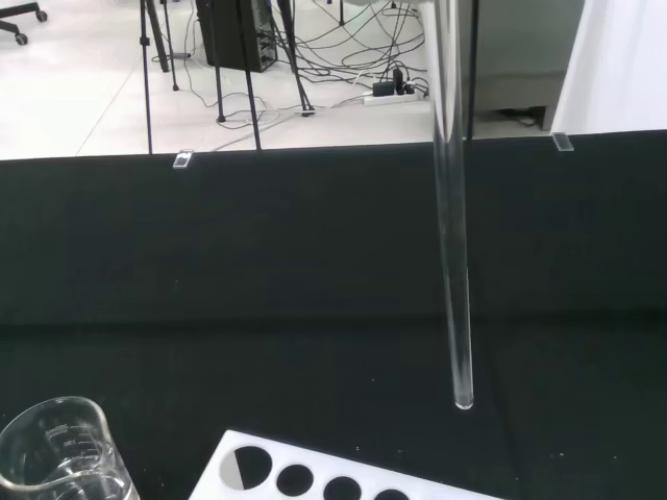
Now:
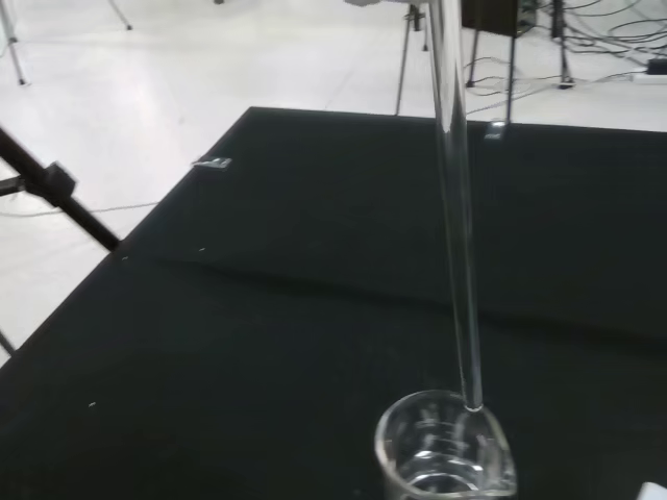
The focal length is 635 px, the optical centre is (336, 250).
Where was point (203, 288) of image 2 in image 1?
out of view
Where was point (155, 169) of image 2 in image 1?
out of view
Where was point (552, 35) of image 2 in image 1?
[292, 68]
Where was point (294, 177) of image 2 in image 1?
out of view
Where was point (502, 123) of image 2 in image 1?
[189, 153]
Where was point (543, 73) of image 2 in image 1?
[287, 103]
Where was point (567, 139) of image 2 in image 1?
[243, 162]
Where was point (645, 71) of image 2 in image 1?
[372, 94]
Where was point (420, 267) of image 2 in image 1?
[101, 295]
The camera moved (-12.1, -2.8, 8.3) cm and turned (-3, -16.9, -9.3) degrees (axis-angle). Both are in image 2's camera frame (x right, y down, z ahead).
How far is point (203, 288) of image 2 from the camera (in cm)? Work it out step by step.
Match in image 1: out of view, so can't triangulate
Estimated depth ≈ 61.2 cm
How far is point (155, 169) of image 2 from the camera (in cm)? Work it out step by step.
Match in image 1: out of view, so can't triangulate
Estimated depth ≈ 224.6 cm
